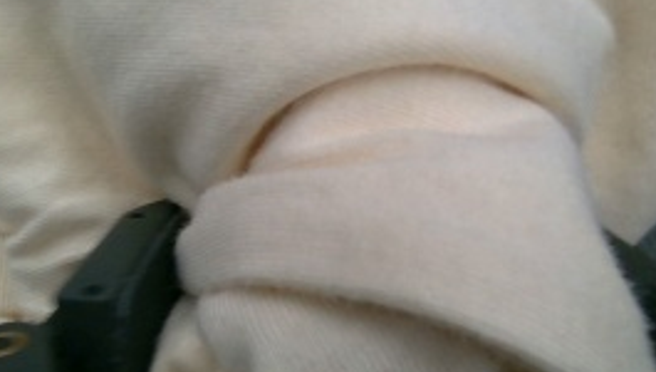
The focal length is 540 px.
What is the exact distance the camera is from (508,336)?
0.055 meters

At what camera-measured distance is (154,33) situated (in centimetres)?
8.1

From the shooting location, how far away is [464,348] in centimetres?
5.8

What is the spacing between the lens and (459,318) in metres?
0.055

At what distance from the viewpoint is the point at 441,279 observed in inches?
2.23

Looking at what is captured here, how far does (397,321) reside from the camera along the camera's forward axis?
5.9cm

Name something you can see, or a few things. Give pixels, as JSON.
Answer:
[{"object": "sweater", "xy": [328, 53]}]

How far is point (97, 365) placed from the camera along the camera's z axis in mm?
69
